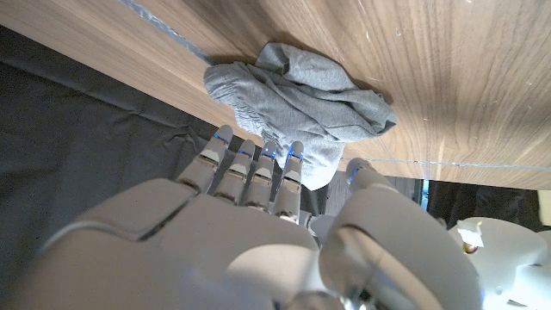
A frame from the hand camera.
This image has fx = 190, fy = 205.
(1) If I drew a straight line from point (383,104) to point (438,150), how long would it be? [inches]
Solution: 10.2 inches
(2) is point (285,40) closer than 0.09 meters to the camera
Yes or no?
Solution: no
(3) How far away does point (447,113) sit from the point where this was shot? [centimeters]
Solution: 28.1 centimeters
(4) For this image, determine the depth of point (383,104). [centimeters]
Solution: 25.9 centimeters
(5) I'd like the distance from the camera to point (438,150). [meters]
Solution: 0.407 meters
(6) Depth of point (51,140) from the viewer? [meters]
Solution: 0.323 meters
